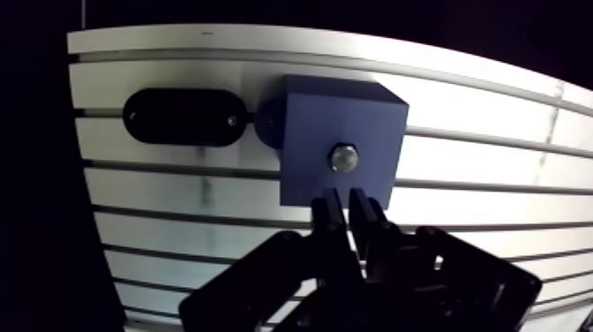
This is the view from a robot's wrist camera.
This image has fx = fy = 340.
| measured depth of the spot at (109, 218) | 12 inches |
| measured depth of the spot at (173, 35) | 9 inches |
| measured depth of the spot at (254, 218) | 12 inches |
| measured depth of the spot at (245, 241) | 13 inches |
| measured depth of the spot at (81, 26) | 9 inches |
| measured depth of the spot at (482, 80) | 10 inches |
